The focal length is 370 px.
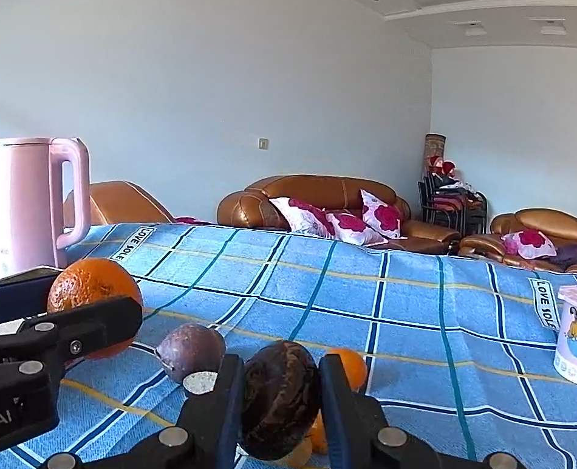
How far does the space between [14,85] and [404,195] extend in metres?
3.98

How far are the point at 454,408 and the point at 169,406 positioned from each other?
21.0 cm

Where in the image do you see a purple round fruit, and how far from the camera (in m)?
(190,352), 0.249 m

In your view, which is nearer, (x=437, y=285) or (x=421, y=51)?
(x=437, y=285)

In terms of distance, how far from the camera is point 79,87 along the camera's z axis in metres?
2.02

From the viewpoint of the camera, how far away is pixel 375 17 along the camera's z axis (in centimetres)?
358.7

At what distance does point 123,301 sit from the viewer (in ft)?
0.45

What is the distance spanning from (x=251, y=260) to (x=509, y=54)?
4.60m

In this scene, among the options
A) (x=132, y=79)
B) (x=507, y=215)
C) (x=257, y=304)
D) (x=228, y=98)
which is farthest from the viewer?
(x=507, y=215)

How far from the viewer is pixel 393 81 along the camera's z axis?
12.793 feet

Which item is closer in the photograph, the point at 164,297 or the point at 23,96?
the point at 164,297

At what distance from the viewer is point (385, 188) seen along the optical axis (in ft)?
11.74

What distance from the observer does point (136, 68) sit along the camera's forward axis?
2.25 meters

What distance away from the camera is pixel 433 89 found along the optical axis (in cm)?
437.2

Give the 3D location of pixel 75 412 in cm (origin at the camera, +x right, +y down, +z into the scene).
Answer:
(-14.7, 11.9, 20.4)

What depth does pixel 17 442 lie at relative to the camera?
0.07 metres

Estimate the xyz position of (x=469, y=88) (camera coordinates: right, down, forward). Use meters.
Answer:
(2.225, -1.841, 3.972)

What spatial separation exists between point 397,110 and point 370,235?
1.98 meters
